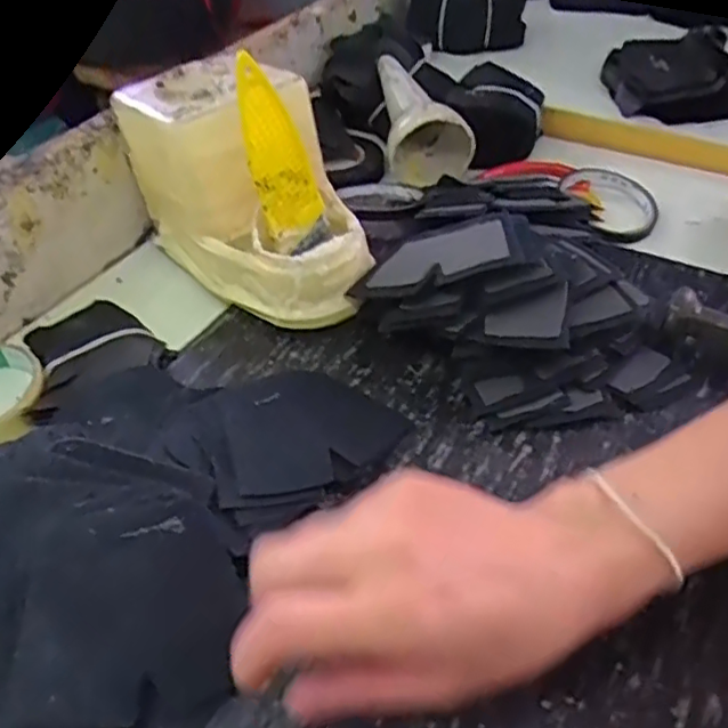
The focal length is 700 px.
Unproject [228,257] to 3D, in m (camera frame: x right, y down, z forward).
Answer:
(-0.086, -0.068, 0.445)

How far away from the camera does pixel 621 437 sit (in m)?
0.38

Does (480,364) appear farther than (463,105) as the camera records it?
No

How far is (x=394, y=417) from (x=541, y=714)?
0.17 metres

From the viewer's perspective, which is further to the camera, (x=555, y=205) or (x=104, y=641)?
(x=555, y=205)

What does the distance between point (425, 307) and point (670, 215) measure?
0.948 feet

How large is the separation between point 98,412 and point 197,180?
15.6cm

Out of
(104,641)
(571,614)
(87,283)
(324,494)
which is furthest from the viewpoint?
(87,283)

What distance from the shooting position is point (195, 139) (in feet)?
1.39

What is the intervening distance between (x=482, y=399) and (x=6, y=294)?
32.3 cm

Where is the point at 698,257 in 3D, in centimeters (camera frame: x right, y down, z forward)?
(23.3, -7.4, 48.6)

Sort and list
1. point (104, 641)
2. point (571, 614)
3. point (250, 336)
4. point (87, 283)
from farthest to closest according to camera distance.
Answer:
point (87, 283) → point (250, 336) → point (104, 641) → point (571, 614)

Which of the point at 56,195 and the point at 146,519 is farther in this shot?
the point at 56,195

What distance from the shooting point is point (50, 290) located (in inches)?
19.75

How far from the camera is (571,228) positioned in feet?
1.54

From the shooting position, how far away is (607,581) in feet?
0.82

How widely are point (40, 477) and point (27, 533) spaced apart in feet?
0.08

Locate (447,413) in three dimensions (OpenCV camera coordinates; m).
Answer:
(0.047, 0.028, 0.393)

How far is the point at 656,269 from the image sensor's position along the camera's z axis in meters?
0.47

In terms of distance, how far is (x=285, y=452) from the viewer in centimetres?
35.3

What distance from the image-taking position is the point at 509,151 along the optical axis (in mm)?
596

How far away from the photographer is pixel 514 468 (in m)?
0.36

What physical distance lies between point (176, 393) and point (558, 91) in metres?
0.54
